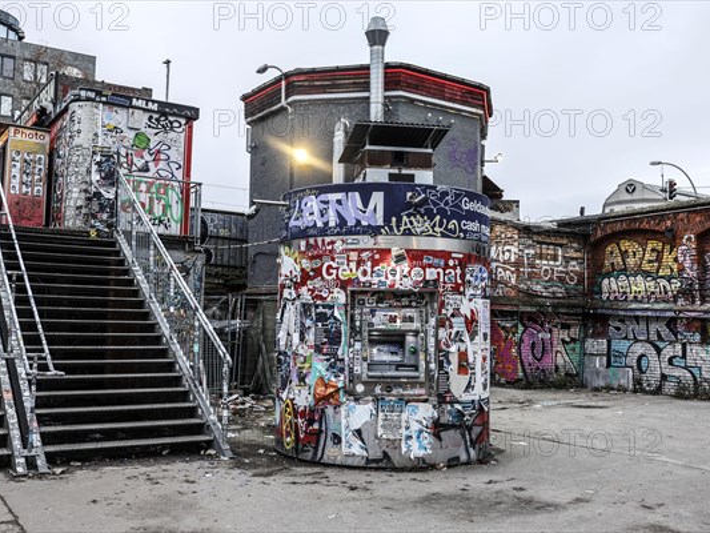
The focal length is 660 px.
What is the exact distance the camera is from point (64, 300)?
9973mm

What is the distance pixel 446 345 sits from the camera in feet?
28.3

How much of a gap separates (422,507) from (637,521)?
205 cm

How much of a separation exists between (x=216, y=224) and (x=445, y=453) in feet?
46.4

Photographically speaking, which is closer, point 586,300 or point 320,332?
point 320,332

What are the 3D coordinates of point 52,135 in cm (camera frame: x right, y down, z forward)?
(-704, -306, 1534)

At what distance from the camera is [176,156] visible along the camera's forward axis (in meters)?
14.6

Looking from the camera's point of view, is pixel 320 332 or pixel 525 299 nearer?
pixel 320 332

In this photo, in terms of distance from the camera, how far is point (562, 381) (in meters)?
20.4

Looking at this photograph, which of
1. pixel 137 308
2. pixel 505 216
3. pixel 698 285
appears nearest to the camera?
pixel 137 308

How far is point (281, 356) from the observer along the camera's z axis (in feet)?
29.8

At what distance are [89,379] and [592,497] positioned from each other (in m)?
6.28

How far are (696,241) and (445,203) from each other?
12.8 metres

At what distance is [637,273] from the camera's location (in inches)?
796

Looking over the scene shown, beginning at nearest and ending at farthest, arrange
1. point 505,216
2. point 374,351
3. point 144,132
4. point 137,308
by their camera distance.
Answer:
point 374,351 < point 137,308 < point 144,132 < point 505,216

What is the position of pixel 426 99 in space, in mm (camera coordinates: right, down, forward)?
(2022, -4704, 18709)

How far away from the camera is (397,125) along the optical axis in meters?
10.3

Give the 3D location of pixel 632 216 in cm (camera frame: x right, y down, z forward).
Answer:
(841, -152, 2029)

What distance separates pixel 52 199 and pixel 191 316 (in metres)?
5.11

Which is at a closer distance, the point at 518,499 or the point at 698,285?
the point at 518,499

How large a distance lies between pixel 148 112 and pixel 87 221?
8.87 ft

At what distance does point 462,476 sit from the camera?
8.02 meters

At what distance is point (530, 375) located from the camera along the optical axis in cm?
2028
